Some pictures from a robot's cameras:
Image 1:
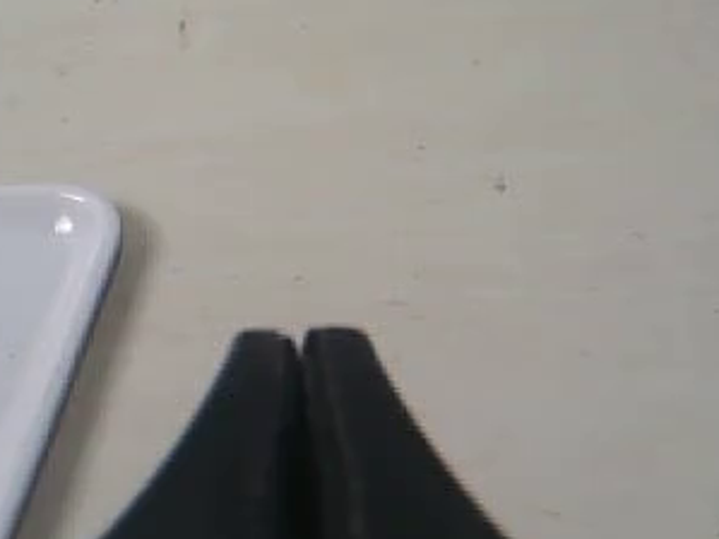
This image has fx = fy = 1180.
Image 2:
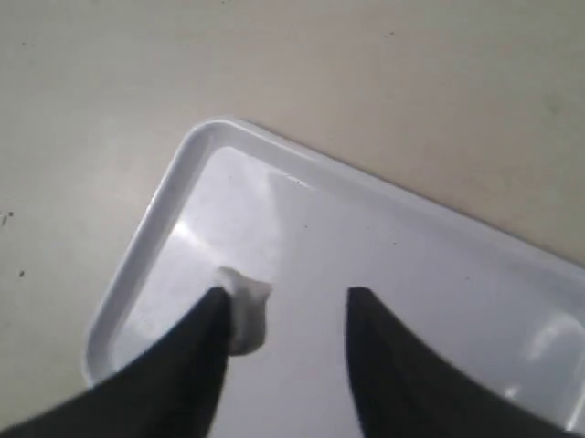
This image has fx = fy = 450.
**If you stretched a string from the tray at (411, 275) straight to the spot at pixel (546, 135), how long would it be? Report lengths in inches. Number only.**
3.6

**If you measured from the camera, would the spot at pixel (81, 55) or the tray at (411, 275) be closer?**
tray at (411, 275)

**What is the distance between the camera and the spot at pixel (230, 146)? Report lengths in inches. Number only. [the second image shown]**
11.1

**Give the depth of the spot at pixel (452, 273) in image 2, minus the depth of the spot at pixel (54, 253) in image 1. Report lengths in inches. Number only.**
-7.6

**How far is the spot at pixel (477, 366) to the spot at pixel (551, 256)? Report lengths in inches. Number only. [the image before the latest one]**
2.1

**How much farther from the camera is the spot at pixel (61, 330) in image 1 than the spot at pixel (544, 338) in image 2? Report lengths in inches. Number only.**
7.0

